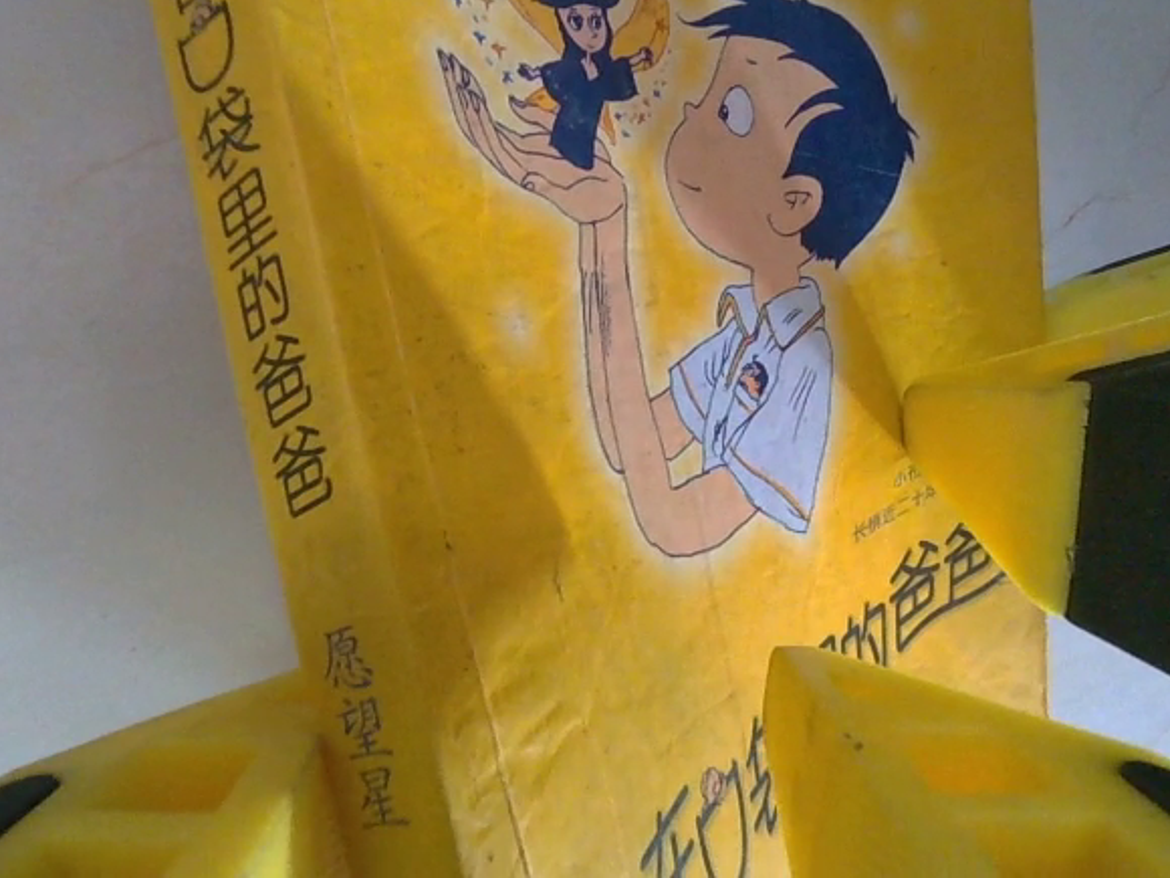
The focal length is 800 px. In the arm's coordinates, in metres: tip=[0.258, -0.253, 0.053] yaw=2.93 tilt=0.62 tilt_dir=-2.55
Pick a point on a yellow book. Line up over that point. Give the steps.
Yellow book: pixel (602, 212)
Spot straight below the gripper: (587, 687)
Gap right in the picture ≈ 0.002 m
Gap up in the picture ≈ 0.056 m
Picture right, in the arm's axes = (cos(yaw), sin(yaw)) = (cos(2.93), sin(2.93)) = (-0.978, 0.210)
Picture up, in the arm's axes = (-sin(yaw), cos(yaw)) = (-0.210, -0.978)
Move = gap right * picture right + gap up * picture up = 0.002 * (-0.978, 0.210) + 0.056 * (-0.210, -0.978) = (-0.014, -0.054) m
New position = tip + move = (0.258, -0.253) + (-0.014, -0.054) = (0.244, -0.307) m
Distance to move = sqrt((-0.014)^2 + (-0.054)^2) = 0.056 m
Lined up before the move (within 0.02 m)? 0.056 >= 0.02, so no
